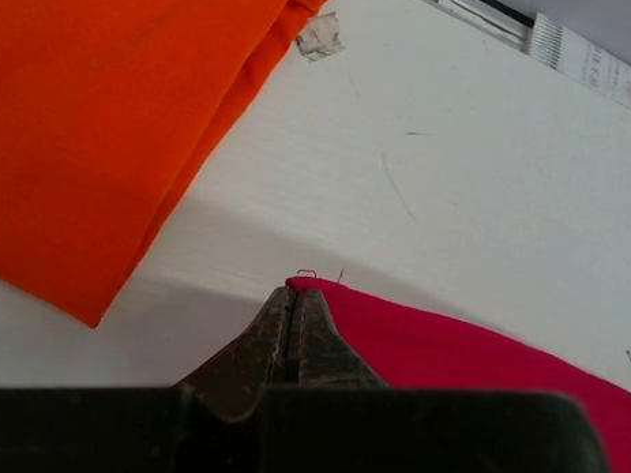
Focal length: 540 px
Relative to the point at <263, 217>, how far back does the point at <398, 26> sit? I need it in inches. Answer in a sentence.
The point at <398, 26> is more remote from the camera than the point at <263, 217> by 2.0 inches.
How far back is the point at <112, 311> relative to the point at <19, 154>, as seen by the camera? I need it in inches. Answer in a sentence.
Depth-wise, the point at <112, 311> exceeds the point at <19, 154> by 1.1 inches.
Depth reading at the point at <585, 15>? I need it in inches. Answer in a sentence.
Along the camera's viewing axis, the point at <585, 15> is 14.0 inches out.
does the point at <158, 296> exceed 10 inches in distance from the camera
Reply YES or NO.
NO
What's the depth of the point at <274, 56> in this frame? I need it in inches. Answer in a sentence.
The point at <274, 56> has a depth from the camera of 9.7 inches.
